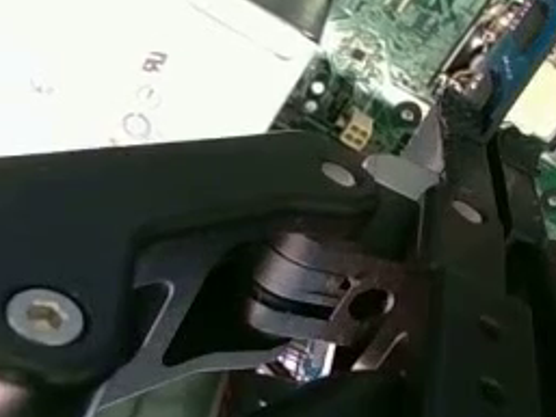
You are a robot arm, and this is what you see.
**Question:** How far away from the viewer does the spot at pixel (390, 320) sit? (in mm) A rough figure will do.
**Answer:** About 105 mm

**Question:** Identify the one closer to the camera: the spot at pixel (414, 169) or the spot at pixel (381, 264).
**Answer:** The spot at pixel (381, 264)

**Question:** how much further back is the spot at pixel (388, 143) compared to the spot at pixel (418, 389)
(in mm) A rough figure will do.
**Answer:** About 275 mm

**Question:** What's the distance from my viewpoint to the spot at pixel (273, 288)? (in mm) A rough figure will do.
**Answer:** About 113 mm

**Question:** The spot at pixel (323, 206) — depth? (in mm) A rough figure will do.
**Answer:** About 109 mm

